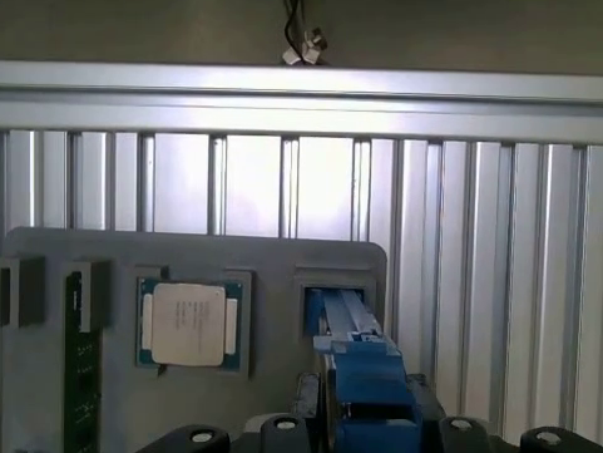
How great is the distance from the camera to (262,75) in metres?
0.266

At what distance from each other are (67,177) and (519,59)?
103.0 cm

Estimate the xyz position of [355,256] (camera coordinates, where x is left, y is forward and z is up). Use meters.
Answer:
(-0.029, 0.262, -0.016)

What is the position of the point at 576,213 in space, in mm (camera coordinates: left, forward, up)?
(-151, 263, 7)

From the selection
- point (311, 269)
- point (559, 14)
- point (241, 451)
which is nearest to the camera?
point (241, 451)

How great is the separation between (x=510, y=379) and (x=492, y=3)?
3.304ft

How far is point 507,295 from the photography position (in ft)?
0.870

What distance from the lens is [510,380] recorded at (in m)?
0.265

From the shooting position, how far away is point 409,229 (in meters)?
0.267

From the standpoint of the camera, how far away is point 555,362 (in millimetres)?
264

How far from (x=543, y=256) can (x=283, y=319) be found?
14.6 cm

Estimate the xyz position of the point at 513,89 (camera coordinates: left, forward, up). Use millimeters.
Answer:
(-114, 261, 74)

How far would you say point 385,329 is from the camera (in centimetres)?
26.8

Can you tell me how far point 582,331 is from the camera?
0.864 feet

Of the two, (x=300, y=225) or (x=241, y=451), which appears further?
(x=300, y=225)

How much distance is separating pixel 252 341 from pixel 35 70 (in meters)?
0.185

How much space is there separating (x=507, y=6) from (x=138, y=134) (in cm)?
102.8

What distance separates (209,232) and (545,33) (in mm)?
1050

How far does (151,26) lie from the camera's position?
1085mm

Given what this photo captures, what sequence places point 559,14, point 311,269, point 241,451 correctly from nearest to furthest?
point 241,451
point 311,269
point 559,14

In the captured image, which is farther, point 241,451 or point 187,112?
point 187,112

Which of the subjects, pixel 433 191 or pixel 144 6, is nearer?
pixel 433 191

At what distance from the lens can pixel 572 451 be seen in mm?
95
